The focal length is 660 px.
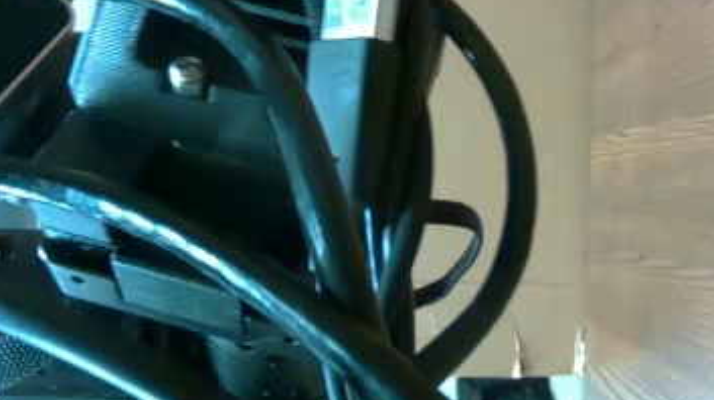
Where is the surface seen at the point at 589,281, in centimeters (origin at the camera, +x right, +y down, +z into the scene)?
(34.9, 12.2, 95.4)

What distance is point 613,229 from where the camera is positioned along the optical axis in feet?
2.89

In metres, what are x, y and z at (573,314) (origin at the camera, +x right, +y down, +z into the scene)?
(0.333, 0.175, 0.975)

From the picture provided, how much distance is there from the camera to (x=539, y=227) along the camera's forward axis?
0.98 meters

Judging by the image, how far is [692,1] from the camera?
0.70 meters

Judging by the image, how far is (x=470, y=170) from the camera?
3.251ft

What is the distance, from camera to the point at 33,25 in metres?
0.16

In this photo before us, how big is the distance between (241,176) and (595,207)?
0.88 meters

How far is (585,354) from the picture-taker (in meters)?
0.96

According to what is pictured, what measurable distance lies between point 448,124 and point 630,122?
0.883 feet

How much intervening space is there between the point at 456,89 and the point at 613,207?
0.29 meters

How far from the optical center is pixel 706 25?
670mm

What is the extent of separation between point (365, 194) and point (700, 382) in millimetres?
658

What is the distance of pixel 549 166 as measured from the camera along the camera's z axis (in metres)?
0.99

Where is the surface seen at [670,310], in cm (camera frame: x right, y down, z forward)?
(35.7, 12.5, 71.3)

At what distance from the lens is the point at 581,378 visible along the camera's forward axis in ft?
3.17
